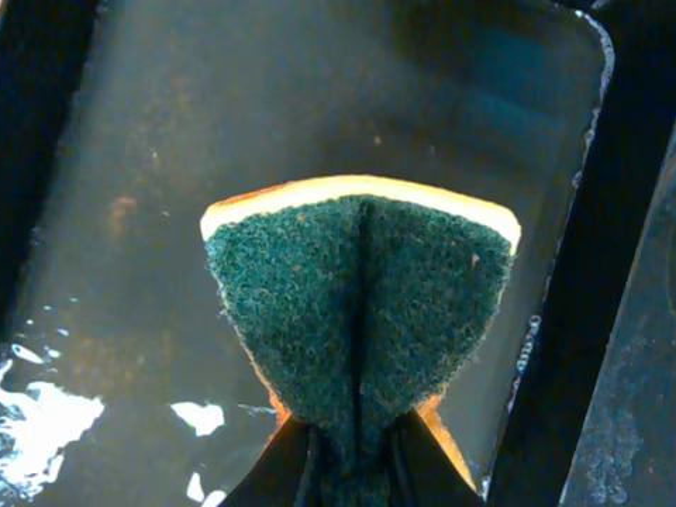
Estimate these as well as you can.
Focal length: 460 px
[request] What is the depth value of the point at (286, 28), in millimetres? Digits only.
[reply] 160
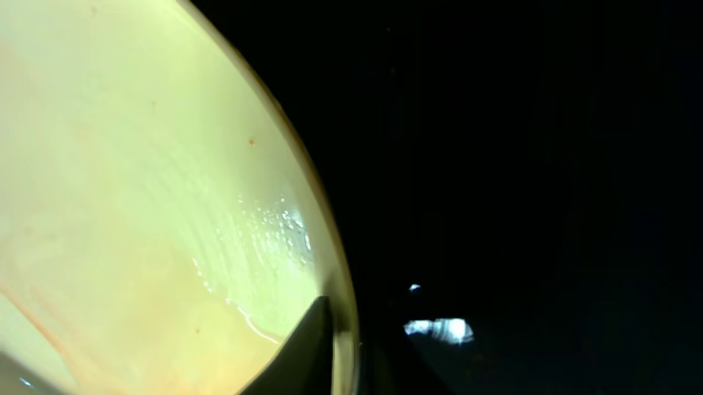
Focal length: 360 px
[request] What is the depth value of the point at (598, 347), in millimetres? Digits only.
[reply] 86
